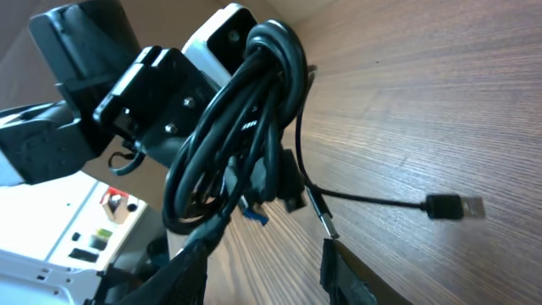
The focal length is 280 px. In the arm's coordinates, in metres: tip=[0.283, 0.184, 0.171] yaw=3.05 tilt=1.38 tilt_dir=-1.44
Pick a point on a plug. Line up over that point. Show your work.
Plug: pixel (449, 206)
Spot straight below the gripper: below the image
Error right in the image ≈ 0.031 m
Error up in the image ≈ 0.099 m
Image right, in the arm's axes = (cos(yaw), sin(yaw)) = (cos(3.05), sin(3.05)) = (-0.996, 0.091)
Image up, in the arm's axes = (-sin(yaw), cos(yaw)) = (-0.091, -0.996)
Move = error right × image right + error up × image up = 0.031 × (-0.996, 0.091) + 0.099 × (-0.091, -0.996) = (-0.040, -0.096) m
Goal = tip + move = (0.283, 0.184) + (-0.040, -0.096) = (0.243, 0.088) m
Distance to move = √((-0.040)² + (-0.096)²) = 0.104 m
Lined up before the move (within 0.02 m)? 0.104 ≥ 0.02, so no
